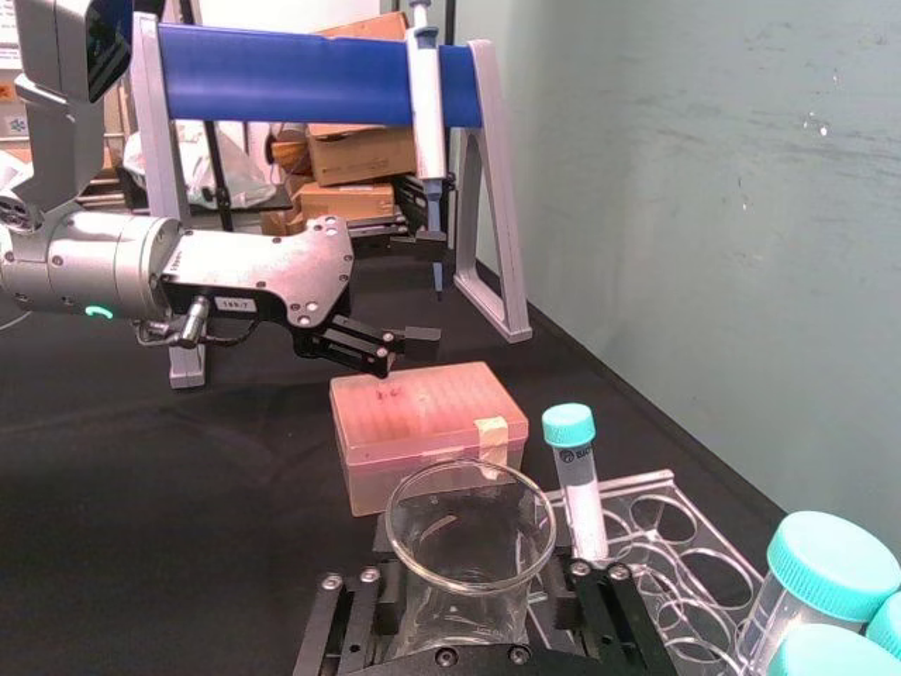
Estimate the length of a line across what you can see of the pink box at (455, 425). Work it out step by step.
Physical size ≈ 11.7 cm
Opposite edges: (340, 448), (521, 412)
Size in the image = √((521 - 340)² + (448 - 412)²) = 185 px
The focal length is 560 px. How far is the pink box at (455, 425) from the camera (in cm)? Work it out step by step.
Distance from the camera = focal length × physical size / size in the image = 560 × 11.7 / 185 = 35.4 cm
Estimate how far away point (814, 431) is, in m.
0.73
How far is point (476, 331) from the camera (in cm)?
57.8
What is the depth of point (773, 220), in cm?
73.9
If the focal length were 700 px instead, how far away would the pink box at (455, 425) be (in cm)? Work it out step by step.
Distance from the camera = focal length × physical size / size in the image = 700 × 11.7 / 185 = 44.3 cm
